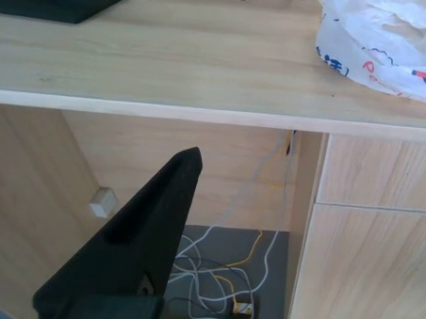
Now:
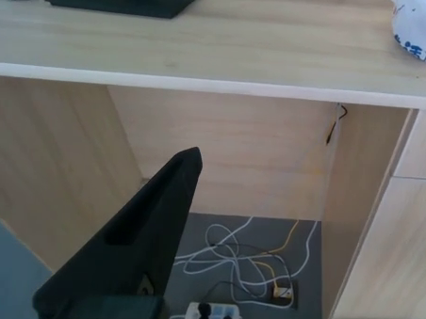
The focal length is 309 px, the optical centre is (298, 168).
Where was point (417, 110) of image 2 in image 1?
[329, 135]
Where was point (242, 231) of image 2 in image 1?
[203, 241]
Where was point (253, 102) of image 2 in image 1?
hidden
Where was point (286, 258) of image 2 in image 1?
[249, 271]
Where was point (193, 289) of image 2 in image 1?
hidden
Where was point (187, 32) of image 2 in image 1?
[90, 41]
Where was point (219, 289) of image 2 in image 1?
[175, 306]
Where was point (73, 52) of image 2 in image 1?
out of view
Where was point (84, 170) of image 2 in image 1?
[19, 182]
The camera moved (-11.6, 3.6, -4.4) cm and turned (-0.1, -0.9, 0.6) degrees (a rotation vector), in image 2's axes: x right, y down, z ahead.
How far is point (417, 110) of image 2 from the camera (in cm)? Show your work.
Same point in image 1: (329, 135)
Lens distortion: small
With the camera's turn undone = (329, 135) rotated by (0.1, 0.9, -0.6) degrees = (334, 134)
Parallax in x = 334 - 417 = -83 px
Pixels from centre = 334 - 298 = 36 px
Depth = (focal length · move right - pixels from centre · move ahead) / parallax = (309 · (-11.6) - 36 · (-4.4)) / (-83) = (-3584.4 - (-158.4)) / (-83) = -3426 / (-83) = 41.3 cm
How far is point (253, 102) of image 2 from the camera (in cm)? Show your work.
Same point in image 1: hidden, so can't triangulate
Estimated depth ≈ 92.2 cm
